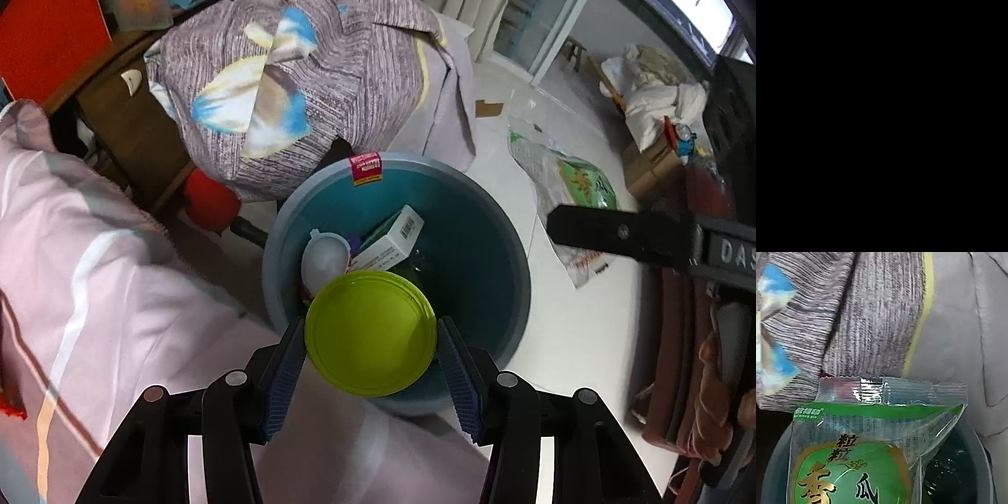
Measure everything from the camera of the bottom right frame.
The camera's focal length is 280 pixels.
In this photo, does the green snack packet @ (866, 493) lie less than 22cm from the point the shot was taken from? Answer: Yes
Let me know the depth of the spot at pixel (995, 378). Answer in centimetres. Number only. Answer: 45.2
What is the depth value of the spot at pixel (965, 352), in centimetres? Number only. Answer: 38.3
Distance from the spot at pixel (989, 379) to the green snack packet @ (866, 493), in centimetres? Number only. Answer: 40.2
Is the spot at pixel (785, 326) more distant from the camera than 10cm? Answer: Yes
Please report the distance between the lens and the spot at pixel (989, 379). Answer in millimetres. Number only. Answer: 444
